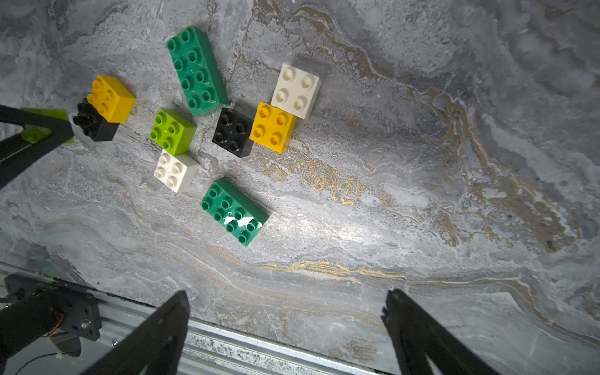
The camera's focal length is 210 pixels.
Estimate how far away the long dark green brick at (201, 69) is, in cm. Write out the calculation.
True size ≈ 3.7 cm
Opposite edges: (178, 77), (217, 64)
Size in pixels = √((217 − 178)² + (77 − 64)²) = 41 px
Depth = focal length × true size / size in pixels = 210 × 3.7 / 41 = 19.0 cm
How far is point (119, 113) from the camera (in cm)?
22.7
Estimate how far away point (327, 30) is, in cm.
17.3
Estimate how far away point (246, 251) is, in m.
0.236
